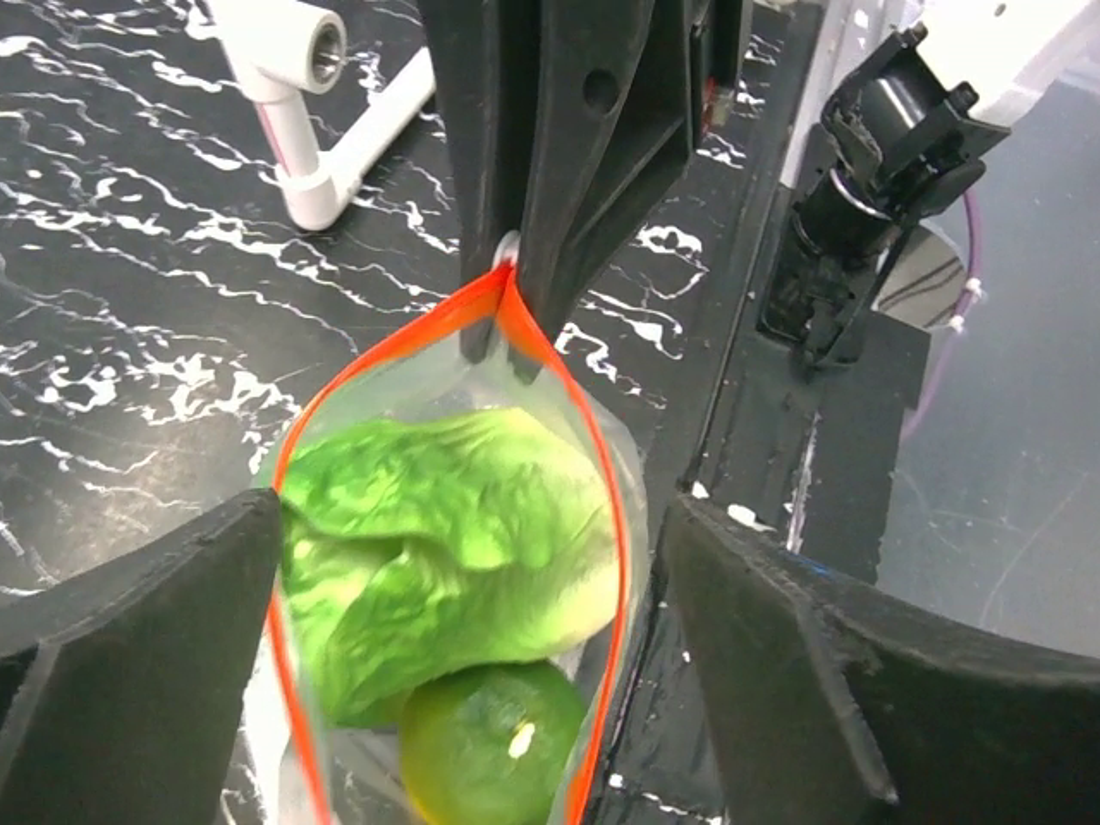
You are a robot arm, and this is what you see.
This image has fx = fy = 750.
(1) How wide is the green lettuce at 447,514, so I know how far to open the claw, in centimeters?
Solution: 10.0 centimeters
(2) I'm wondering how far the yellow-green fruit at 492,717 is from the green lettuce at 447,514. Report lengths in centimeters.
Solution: 7.9 centimeters
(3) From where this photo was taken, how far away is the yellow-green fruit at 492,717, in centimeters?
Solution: 24.8 centimeters
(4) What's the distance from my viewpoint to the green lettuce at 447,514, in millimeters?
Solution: 218 millimeters
